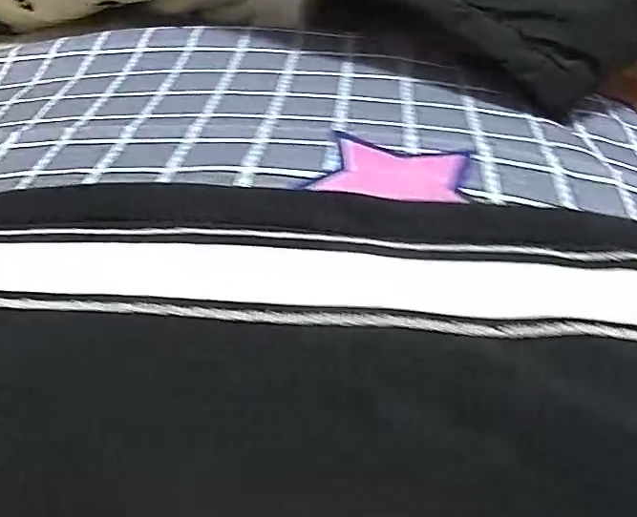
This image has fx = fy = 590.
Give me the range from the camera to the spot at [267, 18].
52.1 cm
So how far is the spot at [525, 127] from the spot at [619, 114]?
11.8 cm
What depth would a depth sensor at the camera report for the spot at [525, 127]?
37.7 cm
